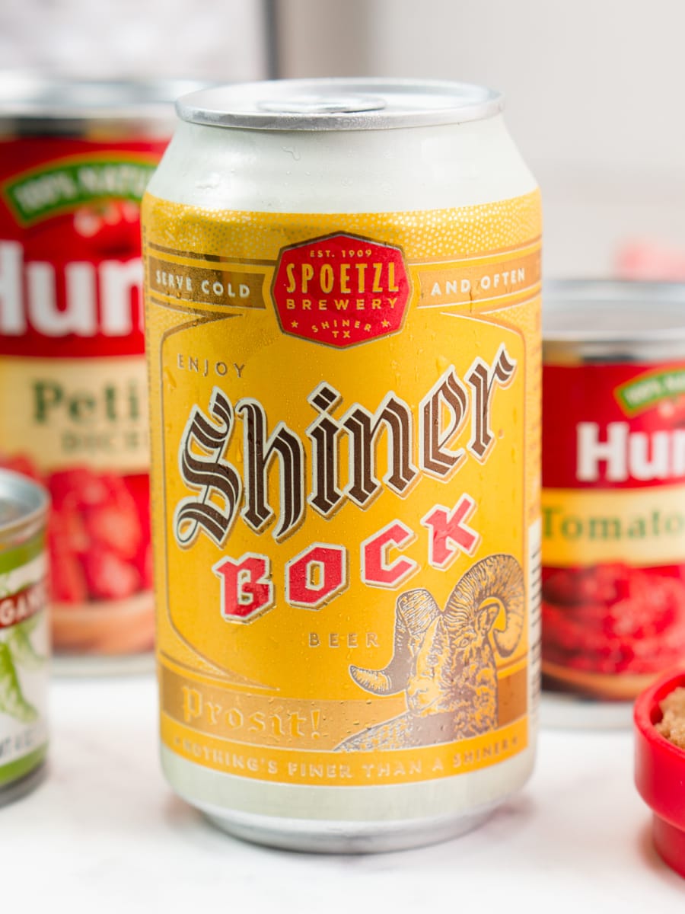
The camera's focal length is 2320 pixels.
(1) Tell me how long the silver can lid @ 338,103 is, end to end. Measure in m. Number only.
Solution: 0.054
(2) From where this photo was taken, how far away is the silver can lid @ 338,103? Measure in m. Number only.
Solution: 0.385
